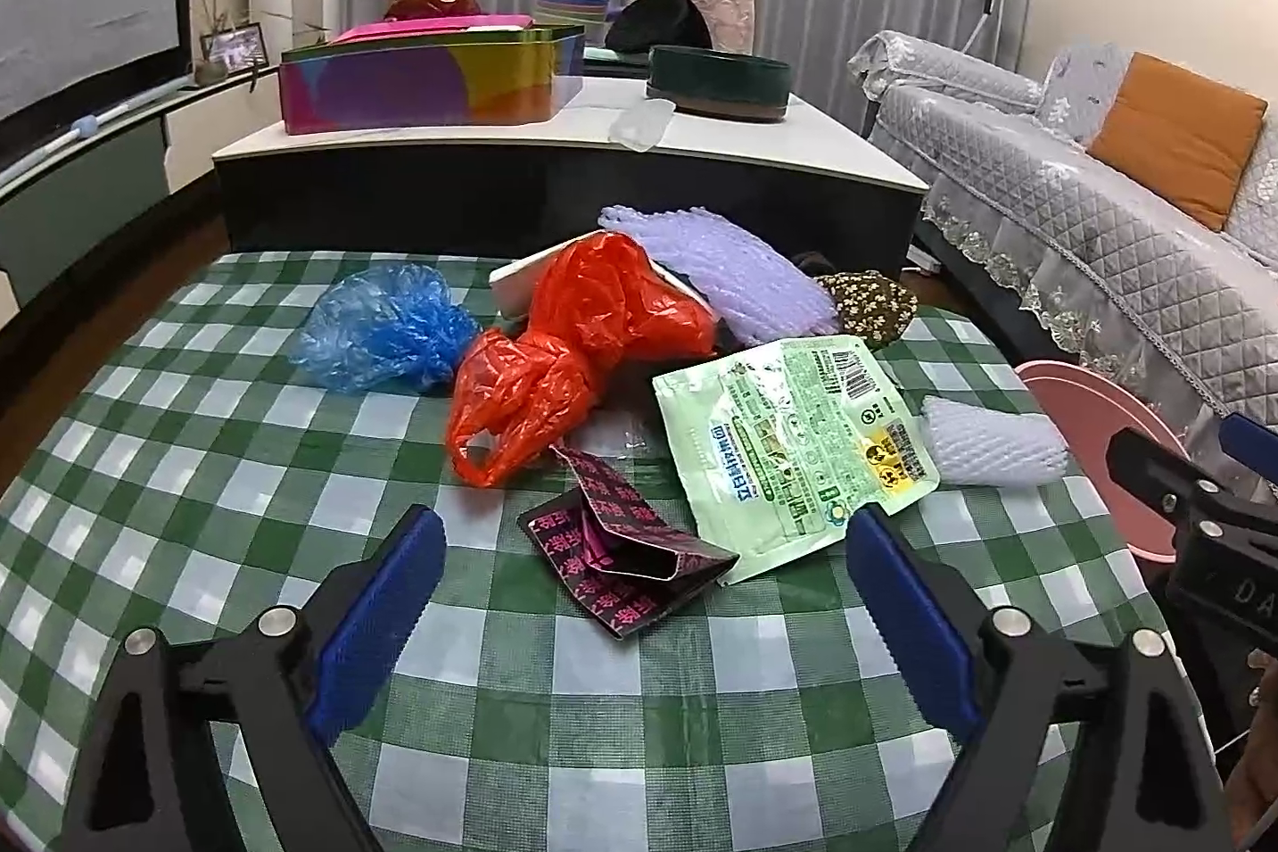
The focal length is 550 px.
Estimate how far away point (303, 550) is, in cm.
19.1
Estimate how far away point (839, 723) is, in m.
0.157
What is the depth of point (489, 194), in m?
0.371
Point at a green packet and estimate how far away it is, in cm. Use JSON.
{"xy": [791, 438], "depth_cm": 23.2}
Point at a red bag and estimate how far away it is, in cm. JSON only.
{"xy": [577, 349], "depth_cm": 25.4}
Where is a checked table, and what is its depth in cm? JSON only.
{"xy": [202, 456], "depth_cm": 21.8}
